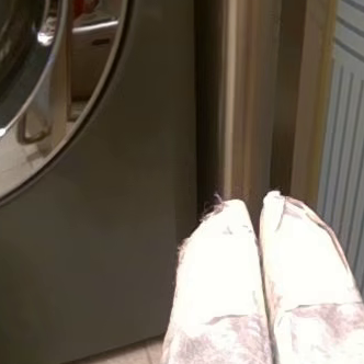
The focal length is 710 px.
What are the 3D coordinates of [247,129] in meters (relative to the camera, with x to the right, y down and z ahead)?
(0.028, -0.023, 0.320)

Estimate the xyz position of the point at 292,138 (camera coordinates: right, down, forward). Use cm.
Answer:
(6.7, -2.6, 44.4)

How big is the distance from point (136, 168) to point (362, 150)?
1.553 feet

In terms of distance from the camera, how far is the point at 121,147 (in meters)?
0.795

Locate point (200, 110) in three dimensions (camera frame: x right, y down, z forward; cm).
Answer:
(1.9, -8.2, 83.4)

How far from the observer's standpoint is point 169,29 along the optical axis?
2.440 ft

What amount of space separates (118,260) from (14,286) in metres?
0.128

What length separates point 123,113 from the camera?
0.771 metres

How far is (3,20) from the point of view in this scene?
0.678m

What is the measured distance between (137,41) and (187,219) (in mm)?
256

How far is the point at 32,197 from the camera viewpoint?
78.4 cm

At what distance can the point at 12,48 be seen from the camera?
69.5cm

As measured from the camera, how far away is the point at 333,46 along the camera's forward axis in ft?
1.248

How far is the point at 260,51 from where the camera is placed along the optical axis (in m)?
0.299

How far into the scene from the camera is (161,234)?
888 mm

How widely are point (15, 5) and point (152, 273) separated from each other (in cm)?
39.2
